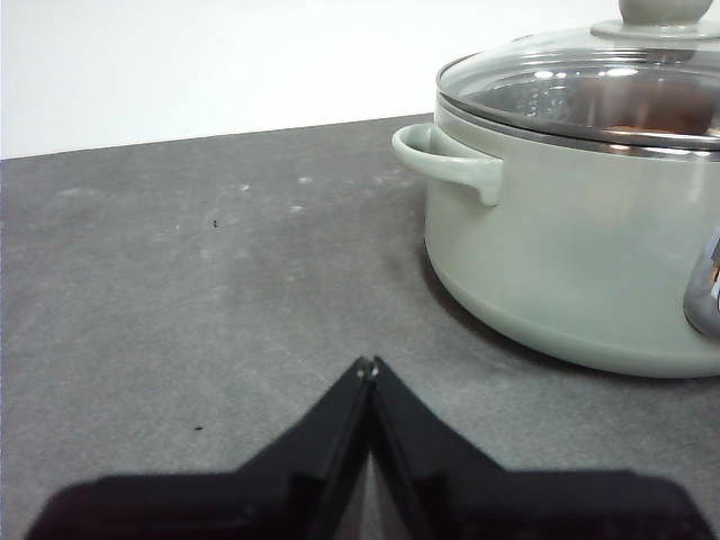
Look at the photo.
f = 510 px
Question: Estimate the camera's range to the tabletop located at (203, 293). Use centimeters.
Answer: 38.1 centimeters.

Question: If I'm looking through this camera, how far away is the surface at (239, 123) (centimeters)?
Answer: 72.1 centimeters.

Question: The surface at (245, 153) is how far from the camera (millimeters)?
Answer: 648 millimeters.

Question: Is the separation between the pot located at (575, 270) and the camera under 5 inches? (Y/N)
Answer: N.

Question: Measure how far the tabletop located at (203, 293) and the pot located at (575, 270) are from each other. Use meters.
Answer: 0.261 meters.

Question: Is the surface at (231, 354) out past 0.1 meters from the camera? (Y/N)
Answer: Y.

